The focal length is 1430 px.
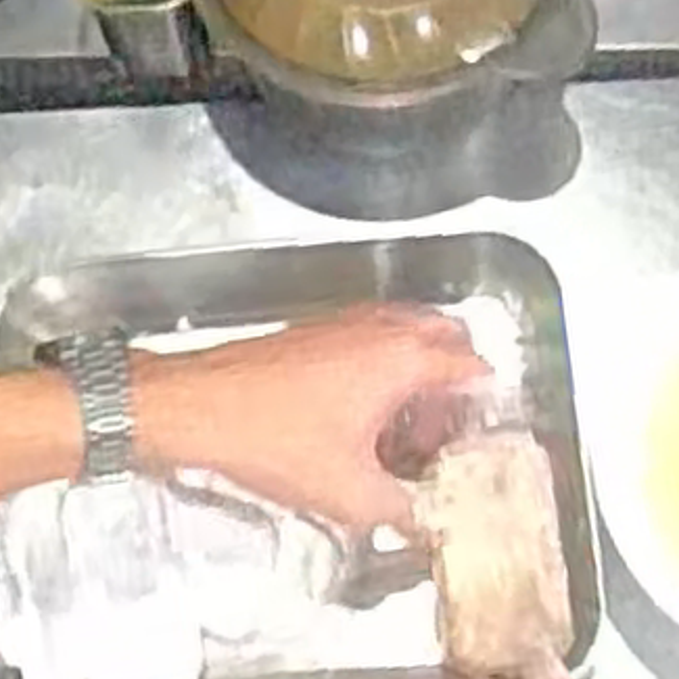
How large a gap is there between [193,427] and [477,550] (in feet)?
0.490

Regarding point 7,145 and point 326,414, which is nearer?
point 326,414

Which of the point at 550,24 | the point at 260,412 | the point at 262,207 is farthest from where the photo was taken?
the point at 262,207

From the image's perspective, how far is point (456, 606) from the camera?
1.971 feet

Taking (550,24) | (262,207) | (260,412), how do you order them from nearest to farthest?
(260,412)
(550,24)
(262,207)

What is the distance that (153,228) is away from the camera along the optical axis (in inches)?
27.71

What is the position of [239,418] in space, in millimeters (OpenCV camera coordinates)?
(-36, 29, 528)

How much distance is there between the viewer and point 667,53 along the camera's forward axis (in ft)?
2.363

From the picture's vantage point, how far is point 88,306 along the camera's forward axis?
0.661 meters

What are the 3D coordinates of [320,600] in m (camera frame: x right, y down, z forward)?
(-0.008, 0.113, 0.633)

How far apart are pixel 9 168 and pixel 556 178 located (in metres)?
0.277

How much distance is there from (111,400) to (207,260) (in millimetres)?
154

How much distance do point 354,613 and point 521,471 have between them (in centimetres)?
9.6

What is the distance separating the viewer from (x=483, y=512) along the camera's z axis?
2.002ft

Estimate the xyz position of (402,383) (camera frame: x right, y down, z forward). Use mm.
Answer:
(24, 16, 545)

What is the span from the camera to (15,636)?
0.601 m

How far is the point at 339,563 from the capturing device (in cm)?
63.9

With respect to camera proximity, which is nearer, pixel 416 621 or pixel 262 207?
pixel 416 621

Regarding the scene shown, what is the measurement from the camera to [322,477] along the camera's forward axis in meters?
0.543

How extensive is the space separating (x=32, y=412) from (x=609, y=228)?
328mm

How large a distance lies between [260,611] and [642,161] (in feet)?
0.947

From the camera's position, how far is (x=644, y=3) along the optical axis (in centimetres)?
72.1

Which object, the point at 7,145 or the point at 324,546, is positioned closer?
the point at 324,546
